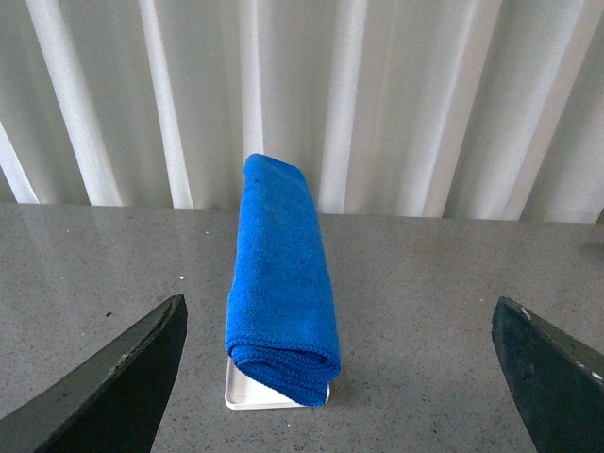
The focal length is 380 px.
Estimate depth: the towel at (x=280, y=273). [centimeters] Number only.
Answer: 34.9
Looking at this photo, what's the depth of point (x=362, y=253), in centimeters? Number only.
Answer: 62.4
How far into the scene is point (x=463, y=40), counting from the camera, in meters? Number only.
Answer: 0.548
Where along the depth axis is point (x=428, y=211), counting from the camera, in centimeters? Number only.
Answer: 73.7
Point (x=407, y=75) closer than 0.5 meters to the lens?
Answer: no
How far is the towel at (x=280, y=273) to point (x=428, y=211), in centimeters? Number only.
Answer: 47.8
